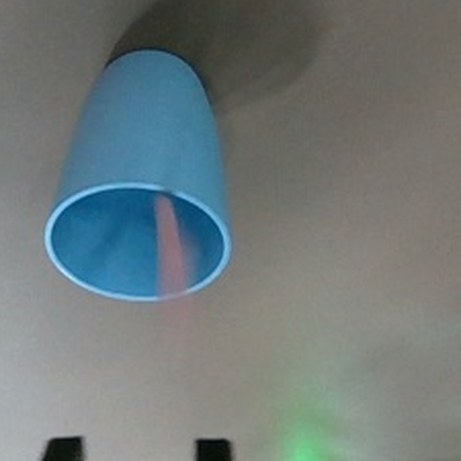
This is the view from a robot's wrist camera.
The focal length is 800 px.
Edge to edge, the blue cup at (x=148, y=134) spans 6.9 cm.
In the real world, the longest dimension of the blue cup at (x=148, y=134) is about 11.1 cm.
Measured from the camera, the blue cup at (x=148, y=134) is 32.1 cm away.
